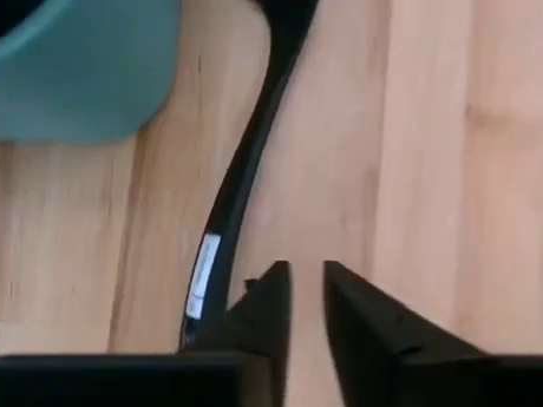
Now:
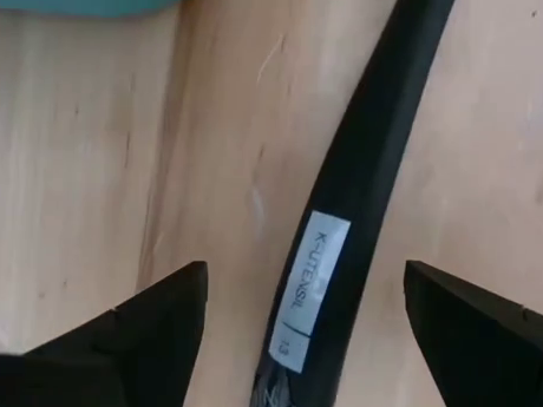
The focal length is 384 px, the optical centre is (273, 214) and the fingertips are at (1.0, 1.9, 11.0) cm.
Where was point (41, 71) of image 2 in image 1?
[61, 173]
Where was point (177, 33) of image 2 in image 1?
[136, 148]
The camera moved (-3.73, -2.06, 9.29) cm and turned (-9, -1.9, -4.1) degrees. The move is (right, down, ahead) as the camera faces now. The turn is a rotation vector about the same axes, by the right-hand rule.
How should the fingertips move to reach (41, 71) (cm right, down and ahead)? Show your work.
In image 1: (61, 173)
Lens distortion: small
Without the rotation = (61, 173) rotated by (9, 1.9, 4.1) degrees = (76, 97)
Shift in x = 76 − 41 = 35 px
Pixels from centre = 76 − 273 = -197 px
Depth = (focal length × move right − pixels from centre × move ahead) ÷ shift = (384 × (-3.73) − (-197) × 9.29) ÷ 35 = (-1432.32 − (-1830.13)) ÷ 35 = 397.81 ÷ 35 = 11.4 cm
Right of the camera = (x − centre x) × depth ÷ focal length = (41 − 273) × 11.4 ÷ 384 = -6.9 cm
Down from the camera = (y − centre y) × depth ÷ focal length = (71 − 214) × 11.4 ÷ 384 = -4.2 cm
Offset = (right, down, depth) − fingertips = (-6.9, -4.2, 11.4) − (1.0, 1.9, 11.0) = (-7.9, -6.1, 0.4) cm
Between the fingers? no
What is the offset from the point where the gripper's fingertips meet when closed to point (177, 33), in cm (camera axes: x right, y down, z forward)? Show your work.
In image 1: (136, 148)
Lens distortion: small
Without the rotation = (136, 148) rotated by (9, 1.9, 4.1) degrees = (152, 75)
Shift in y = 75 − 33 = 42 px
Pixels from centre = 75 − 214 = -139 px
Depth = (focal length × move down − pixels from centre × move ahead) ÷ shift = (384 × (-2.06) − (-139) × 9.29) ÷ 42 = (-791.04 − (-1291.31)) ÷ 42 = 500.27 ÷ 42 = 11.9 cm
Right of the camera = (x − centre x) × depth ÷ focal length = (177 − 273) × 11.9 ÷ 384 = -3.0 cm
Down from the camera = (y − centre y) × depth ÷ focal length = (33 − 214) × 11.9 ÷ 384 = -5.6 cm
Offset = (right, down, depth) − fingertips = (-3.0, -5.6, 11.9) − (1.0, 1.9, 11.0) = (-4.0, -7.5, 0.9) cm
Between the fingers? no
